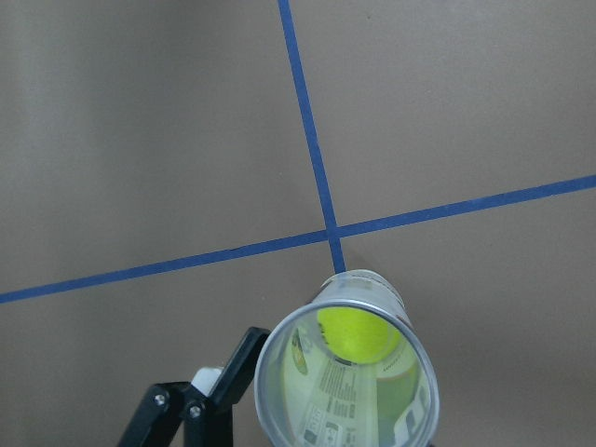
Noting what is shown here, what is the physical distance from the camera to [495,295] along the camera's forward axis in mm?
365

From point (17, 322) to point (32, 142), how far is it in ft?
0.626

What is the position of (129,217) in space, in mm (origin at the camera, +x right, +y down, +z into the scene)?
(-169, -5, 430)

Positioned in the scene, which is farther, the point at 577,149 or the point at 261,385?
the point at 577,149

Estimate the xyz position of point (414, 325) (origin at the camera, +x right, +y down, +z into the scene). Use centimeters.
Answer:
(10.2, 9.1, 37.6)

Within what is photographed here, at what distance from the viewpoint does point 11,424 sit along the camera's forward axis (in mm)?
449

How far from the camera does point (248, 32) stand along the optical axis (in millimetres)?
413

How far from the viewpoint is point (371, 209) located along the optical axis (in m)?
0.386

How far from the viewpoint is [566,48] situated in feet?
1.180

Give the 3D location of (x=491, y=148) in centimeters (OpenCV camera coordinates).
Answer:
(16.6, -6.3, 36.8)

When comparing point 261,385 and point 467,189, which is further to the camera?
point 467,189

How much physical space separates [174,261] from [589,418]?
0.386 meters

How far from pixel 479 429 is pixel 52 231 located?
17.70 inches

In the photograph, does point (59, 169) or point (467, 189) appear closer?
point (467, 189)

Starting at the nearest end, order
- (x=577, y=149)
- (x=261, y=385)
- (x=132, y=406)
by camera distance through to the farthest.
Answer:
(x=261, y=385), (x=577, y=149), (x=132, y=406)

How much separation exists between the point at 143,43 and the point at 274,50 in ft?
0.448

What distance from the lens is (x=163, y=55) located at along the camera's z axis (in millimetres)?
428

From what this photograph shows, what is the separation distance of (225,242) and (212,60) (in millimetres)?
178

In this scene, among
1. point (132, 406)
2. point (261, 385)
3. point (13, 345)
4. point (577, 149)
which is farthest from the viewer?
point (13, 345)

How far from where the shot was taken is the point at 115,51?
43.8cm

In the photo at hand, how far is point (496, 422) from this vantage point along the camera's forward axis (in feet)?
1.186

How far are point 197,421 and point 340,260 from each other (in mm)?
230

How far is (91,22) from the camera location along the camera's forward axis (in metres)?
0.445
